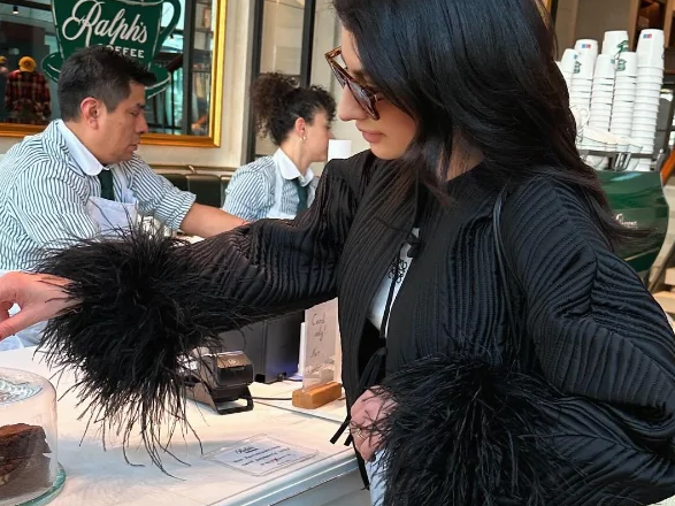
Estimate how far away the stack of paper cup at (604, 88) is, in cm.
321.5
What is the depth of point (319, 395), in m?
1.76
